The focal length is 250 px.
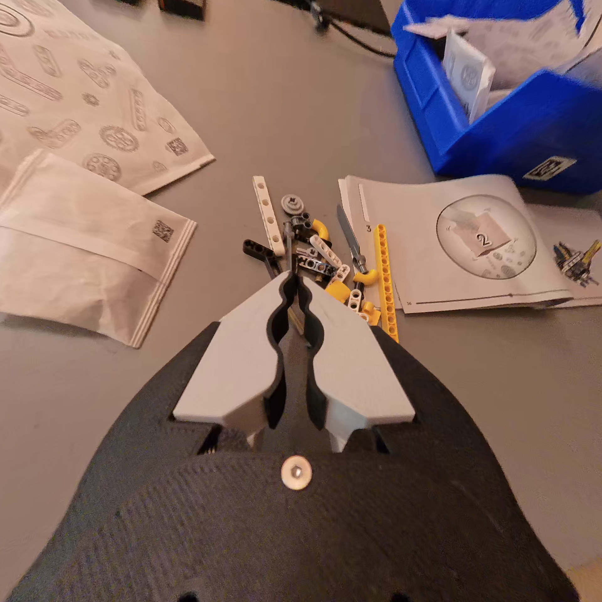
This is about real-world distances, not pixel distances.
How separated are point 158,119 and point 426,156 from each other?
264mm

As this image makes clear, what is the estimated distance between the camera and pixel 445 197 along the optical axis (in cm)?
24.3

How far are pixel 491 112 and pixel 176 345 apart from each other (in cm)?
29.1

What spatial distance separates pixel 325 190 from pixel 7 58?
0.684ft

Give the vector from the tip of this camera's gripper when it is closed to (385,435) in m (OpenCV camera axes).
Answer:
(0.021, 0.047, -0.091)

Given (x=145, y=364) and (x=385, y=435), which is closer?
(x=385, y=435)

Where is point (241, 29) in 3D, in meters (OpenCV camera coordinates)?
(-0.064, -0.292, 0.272)

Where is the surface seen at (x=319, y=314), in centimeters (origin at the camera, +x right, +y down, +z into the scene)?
(0.7, 0.5, 10.1)

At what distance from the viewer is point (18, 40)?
0.485 feet

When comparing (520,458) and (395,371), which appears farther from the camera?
(520,458)

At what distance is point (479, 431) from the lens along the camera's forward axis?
0.06 meters

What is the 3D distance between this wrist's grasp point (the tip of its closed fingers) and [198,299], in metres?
0.07

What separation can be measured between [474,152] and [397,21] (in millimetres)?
194

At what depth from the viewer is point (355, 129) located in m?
0.27

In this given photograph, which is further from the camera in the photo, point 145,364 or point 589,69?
point 589,69

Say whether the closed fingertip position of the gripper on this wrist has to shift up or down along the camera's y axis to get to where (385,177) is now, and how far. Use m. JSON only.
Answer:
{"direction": "up", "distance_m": 0.108}

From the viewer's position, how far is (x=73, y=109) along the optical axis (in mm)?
157

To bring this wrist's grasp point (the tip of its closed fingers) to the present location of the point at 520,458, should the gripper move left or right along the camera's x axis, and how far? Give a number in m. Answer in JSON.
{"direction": "right", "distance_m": 0.158}

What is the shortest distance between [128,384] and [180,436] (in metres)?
0.10

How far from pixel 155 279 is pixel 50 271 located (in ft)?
0.15

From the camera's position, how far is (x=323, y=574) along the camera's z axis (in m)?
0.04

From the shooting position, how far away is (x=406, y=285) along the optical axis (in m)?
0.20

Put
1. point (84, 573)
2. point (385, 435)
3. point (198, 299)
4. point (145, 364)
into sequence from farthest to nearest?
point (198, 299) > point (145, 364) > point (385, 435) > point (84, 573)

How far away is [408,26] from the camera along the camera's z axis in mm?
266

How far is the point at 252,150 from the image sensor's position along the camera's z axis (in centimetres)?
21.7

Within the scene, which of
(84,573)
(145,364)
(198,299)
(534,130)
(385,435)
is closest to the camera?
(84,573)

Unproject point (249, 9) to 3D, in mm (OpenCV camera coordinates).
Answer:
(-59, -334, 290)
